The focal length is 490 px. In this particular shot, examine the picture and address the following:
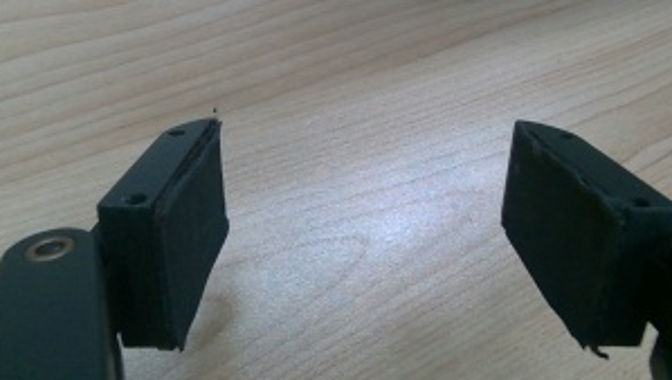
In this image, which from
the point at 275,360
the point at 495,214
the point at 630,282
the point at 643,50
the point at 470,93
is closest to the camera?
the point at 630,282

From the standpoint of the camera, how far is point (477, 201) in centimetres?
14.7

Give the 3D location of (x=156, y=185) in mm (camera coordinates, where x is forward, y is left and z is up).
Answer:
(78, 29, 1)

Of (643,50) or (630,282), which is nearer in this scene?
(630,282)

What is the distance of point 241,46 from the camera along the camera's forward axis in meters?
0.164

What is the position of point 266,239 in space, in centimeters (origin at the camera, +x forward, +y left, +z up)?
(13.2, 1.9, -1.3)

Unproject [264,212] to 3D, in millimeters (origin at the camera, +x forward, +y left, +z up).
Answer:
(136, 20, -6)

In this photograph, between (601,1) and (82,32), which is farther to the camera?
(601,1)

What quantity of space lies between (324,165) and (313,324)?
47 millimetres

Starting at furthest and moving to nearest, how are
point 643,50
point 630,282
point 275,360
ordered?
point 643,50 > point 275,360 > point 630,282

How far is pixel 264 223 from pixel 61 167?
0.058 m

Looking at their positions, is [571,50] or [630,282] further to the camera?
[571,50]

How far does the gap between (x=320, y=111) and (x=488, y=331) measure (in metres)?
0.081

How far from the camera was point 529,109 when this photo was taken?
0.168 metres

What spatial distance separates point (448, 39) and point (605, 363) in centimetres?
11.7

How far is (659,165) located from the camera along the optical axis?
0.164 meters

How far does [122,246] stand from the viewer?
74 millimetres

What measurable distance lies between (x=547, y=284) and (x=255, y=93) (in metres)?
0.103

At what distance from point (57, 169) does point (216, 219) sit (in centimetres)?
6.1

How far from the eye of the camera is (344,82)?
16.2cm

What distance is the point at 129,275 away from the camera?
76mm

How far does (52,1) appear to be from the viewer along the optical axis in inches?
6.39

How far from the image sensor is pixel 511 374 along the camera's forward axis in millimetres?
124
